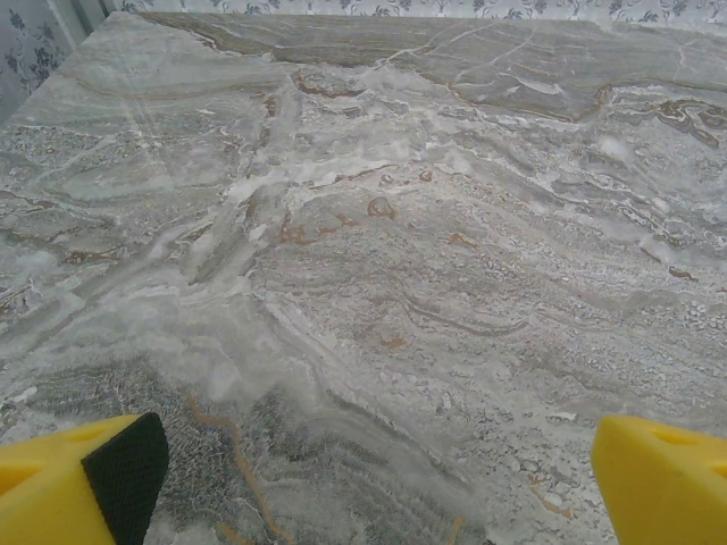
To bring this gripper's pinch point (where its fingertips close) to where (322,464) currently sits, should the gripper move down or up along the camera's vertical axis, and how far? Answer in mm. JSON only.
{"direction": "down", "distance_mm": 29}

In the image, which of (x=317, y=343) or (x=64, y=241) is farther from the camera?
(x=64, y=241)

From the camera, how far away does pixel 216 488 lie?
0.472ft

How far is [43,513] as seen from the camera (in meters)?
0.062

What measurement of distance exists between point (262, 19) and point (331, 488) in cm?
35.5

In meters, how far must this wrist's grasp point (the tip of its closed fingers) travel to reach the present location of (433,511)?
0.064

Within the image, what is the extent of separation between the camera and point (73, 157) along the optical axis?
25.1 cm

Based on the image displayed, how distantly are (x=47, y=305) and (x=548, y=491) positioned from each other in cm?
20.9

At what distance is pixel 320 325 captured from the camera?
182 mm

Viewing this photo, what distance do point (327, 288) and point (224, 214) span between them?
7.1 centimetres

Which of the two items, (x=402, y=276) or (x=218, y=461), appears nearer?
(x=218, y=461)

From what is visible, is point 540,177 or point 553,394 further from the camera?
point 540,177

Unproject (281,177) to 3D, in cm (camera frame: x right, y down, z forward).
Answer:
(-4.7, -5.1, 23.8)

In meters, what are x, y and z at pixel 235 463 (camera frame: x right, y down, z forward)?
(-0.045, 0.064, 0.149)

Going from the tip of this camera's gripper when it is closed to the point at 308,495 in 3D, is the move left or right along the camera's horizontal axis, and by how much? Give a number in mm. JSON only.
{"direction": "left", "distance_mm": 21}

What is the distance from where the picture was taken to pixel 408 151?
0.250 metres

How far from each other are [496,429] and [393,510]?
0.045 meters

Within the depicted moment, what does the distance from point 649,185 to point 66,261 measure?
0.290 m

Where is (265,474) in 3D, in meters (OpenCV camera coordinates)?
(-0.034, 0.067, 0.147)

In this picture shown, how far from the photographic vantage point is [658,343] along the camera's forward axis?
0.572 ft

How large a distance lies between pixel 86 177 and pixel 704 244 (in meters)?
0.314

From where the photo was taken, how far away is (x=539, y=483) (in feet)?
0.473

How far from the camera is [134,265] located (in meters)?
0.202

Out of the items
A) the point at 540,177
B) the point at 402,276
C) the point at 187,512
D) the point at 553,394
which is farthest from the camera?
the point at 540,177

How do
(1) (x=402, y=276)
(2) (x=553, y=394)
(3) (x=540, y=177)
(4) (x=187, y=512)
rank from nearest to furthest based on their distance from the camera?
1. (4) (x=187, y=512)
2. (2) (x=553, y=394)
3. (1) (x=402, y=276)
4. (3) (x=540, y=177)

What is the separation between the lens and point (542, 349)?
174 mm

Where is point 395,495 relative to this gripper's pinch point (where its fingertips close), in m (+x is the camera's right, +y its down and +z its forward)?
(0.007, 0.036, 0.050)
